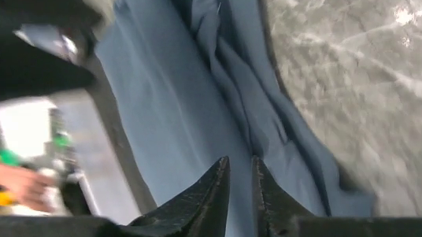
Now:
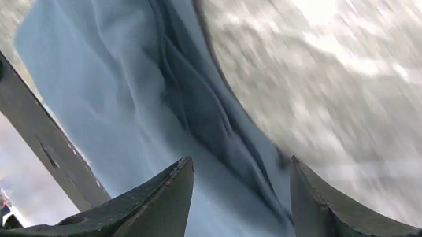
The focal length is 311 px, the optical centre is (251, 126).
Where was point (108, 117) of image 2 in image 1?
[166, 114]
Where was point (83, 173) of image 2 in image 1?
hidden
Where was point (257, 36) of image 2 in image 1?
[337, 59]
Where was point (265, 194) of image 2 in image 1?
hidden
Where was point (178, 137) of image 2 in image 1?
moved
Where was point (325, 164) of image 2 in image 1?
hidden
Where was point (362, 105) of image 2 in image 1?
out of view
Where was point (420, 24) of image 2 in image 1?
out of view
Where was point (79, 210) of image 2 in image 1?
[130, 191]
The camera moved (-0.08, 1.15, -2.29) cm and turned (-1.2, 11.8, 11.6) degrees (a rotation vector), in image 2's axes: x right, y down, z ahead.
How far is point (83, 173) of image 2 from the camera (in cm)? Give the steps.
Match in image 1: hidden, so can't triangulate
Depth by eye ≈ 41.7 cm
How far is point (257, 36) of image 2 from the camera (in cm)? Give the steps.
Match in image 1: (337, 59)
Lens distortion: small
Corrected for the turn = (337, 59) rotated by (1.2, -11.8, -11.6) degrees = (256, 45)
Shift in y = 45 - 36 = 9 px, too small to triangulate
Depth by eye ≈ 18.4 cm
